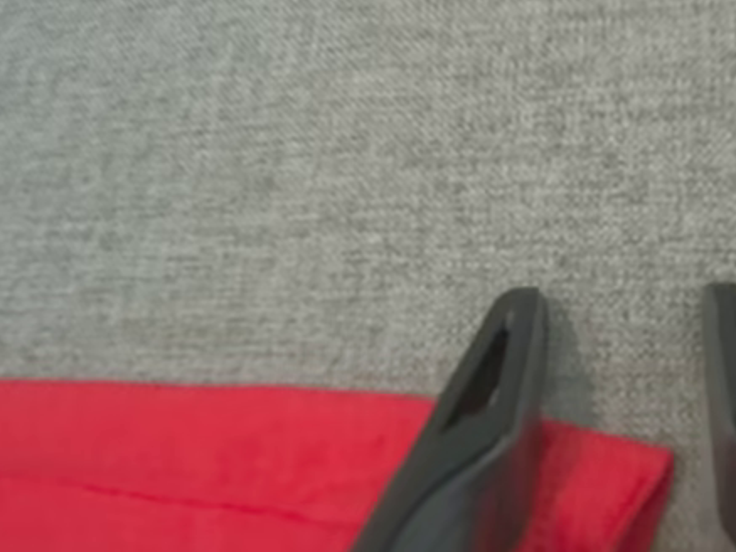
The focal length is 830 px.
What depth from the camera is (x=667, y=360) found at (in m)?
0.087

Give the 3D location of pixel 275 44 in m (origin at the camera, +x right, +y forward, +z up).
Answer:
(-0.013, 0.125, 0.033)

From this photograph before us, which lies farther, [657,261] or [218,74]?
[218,74]

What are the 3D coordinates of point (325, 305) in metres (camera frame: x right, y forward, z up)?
(-0.005, 0.110, -0.004)

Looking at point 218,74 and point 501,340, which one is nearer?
point 501,340

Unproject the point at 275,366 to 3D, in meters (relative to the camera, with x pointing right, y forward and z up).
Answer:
(-0.011, 0.111, -0.011)

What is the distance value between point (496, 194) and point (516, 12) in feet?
0.084

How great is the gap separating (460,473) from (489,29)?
0.206ft

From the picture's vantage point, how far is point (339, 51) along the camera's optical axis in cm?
11.9

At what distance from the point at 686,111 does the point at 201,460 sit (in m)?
0.072

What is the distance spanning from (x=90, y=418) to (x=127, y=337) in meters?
0.011

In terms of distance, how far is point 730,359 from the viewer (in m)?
0.073

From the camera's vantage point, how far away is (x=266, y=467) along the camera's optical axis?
10.4 cm

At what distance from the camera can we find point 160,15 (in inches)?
5.44

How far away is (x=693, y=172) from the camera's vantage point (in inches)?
3.57

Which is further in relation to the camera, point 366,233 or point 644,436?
point 366,233

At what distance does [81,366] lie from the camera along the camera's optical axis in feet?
0.412

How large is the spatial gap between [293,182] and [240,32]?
0.028m

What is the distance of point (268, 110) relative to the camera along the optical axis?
0.122m

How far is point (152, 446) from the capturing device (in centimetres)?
11.3

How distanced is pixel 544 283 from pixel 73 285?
0.069 meters
